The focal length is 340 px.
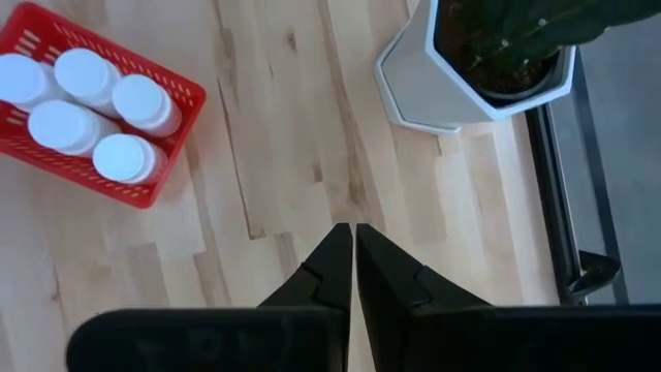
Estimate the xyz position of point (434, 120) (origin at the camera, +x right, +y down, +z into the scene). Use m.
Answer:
(0.105, -0.063, 0.332)

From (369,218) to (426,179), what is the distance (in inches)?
3.25

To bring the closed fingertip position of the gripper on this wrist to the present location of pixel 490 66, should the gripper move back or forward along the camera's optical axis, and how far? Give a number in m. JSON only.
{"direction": "forward", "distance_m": 0.159}

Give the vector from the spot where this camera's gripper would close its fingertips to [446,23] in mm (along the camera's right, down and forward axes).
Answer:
(82, -144, 152)

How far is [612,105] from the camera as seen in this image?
62.90 inches

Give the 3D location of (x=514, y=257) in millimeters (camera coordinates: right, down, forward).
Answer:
(232, 92, 415)

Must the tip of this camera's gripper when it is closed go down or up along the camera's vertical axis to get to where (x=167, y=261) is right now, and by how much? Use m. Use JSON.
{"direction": "down", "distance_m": 0.057}

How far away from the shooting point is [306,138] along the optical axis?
360 mm

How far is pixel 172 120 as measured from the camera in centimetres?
28.8

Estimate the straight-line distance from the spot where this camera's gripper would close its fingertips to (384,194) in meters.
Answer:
0.275

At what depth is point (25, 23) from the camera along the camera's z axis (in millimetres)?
261

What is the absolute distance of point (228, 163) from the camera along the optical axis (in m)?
0.342

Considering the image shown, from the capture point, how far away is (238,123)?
34.5cm

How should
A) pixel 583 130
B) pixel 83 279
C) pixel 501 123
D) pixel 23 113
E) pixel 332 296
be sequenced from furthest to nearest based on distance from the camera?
1. pixel 583 130
2. pixel 501 123
3. pixel 83 279
4. pixel 23 113
5. pixel 332 296

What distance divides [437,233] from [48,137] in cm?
37.5

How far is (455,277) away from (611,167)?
5.576ft

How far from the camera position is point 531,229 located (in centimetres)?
42.2

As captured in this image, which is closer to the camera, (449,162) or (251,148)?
(251,148)

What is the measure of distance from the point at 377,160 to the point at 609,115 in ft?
5.896

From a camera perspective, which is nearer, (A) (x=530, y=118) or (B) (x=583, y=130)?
(A) (x=530, y=118)

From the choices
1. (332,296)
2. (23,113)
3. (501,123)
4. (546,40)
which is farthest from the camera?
(501,123)

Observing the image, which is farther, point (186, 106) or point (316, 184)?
point (316, 184)

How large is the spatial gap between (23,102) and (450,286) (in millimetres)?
312

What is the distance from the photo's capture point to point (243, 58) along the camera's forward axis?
348mm

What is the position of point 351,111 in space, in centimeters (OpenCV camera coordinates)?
(2.6, -8.0, 37.3)

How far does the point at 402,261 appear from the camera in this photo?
77mm

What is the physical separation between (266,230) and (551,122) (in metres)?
0.366
